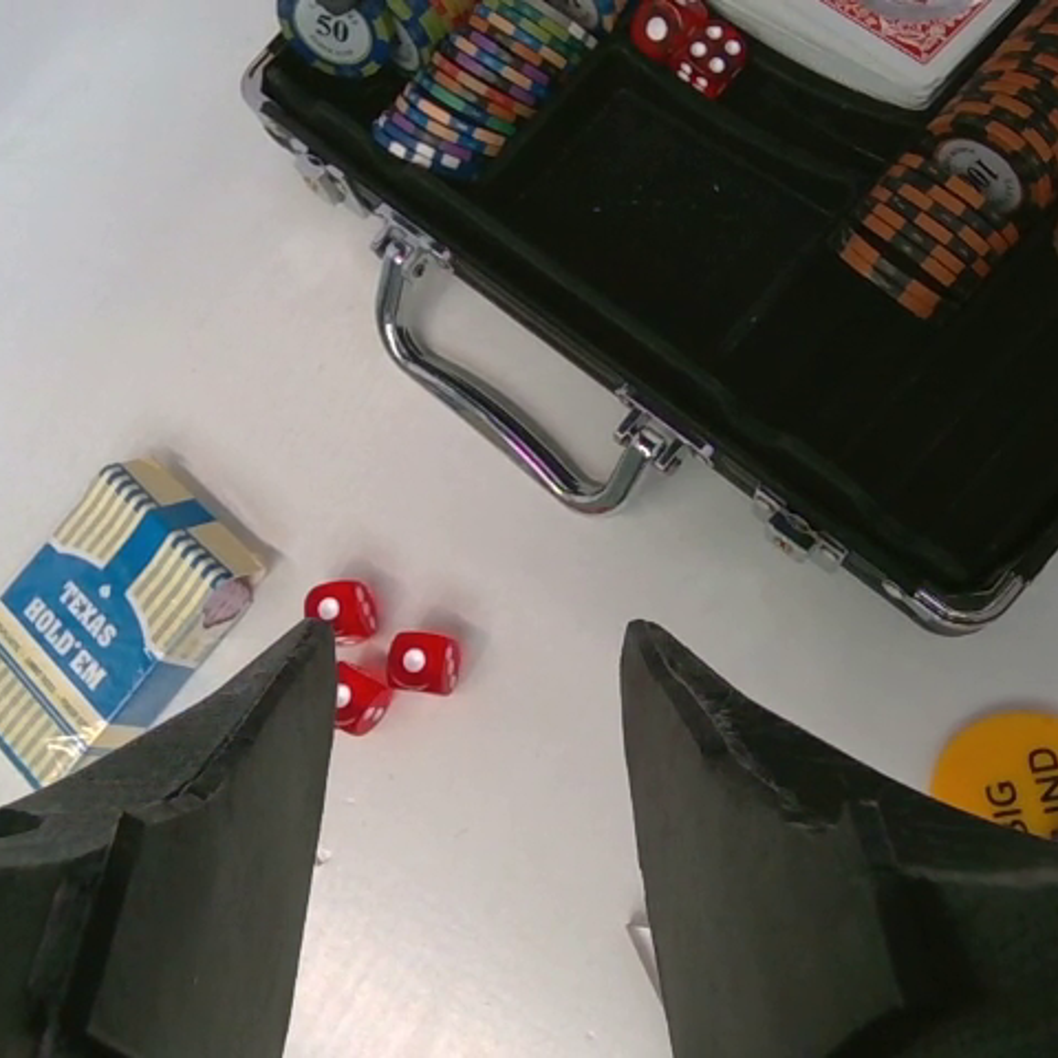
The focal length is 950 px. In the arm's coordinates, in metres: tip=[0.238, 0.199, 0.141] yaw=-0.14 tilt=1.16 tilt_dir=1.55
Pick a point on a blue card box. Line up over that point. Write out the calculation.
Blue card box: at (98, 620)
Going straight down, the gripper lands at: (607, 699)
Gap right in the image ≈ -0.162 m
Gap up in the image ≈ 0.027 m
Image right, in the arm's axes = (cos(yaw), sin(yaw)) = (cos(-0.14), sin(-0.14)) = (0.990, -0.140)
Image up, in the arm's axes = (-sin(yaw), cos(yaw)) = (0.140, 0.990)
Move = gap right × image right + gap up × image up = -0.162 × (0.990, -0.140) + 0.027 × (0.140, 0.990) = (-0.157, 0.049) m
New position = tip + move = (0.238, 0.199) + (-0.157, 0.049) = (0.081, 0.248) m
Distance to move = √((-0.157)² + 0.049²) = 0.164 m
Lined up before the move (within 0.02 m)? 0.164 ≥ 0.02, so no
